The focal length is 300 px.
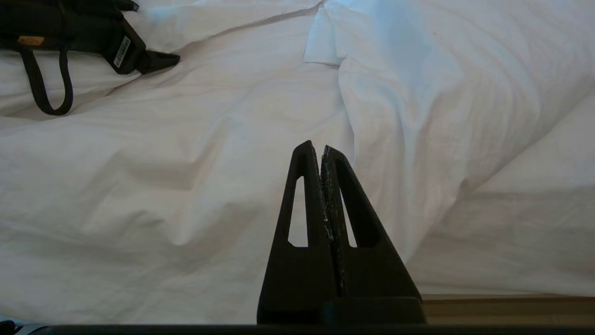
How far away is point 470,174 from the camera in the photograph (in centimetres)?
29.0

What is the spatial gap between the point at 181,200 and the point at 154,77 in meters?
0.18

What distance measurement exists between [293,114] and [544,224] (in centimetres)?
34.4

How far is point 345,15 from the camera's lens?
367 millimetres

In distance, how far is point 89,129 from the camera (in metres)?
0.28

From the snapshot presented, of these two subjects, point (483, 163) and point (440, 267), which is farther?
point (440, 267)

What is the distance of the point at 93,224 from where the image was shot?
265 millimetres

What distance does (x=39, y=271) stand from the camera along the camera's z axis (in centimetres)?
27.2

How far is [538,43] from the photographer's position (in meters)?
0.32

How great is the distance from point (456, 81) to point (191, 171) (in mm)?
264

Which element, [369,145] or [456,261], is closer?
[369,145]

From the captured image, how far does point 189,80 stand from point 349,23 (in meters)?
0.21

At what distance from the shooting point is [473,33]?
0.32 m

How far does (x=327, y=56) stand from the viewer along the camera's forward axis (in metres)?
0.37

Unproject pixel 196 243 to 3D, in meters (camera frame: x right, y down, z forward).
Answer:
(-0.094, 0.068, 0.277)

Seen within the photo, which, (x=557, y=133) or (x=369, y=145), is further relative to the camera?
(x=557, y=133)

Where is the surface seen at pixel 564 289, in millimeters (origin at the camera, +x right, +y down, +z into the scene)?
(386, 175, 431)

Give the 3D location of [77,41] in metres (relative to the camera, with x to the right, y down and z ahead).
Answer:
(-0.209, -0.120, 0.281)

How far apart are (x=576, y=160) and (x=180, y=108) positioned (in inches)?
18.03

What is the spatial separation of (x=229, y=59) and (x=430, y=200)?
28.1 centimetres

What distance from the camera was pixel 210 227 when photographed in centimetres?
27.5
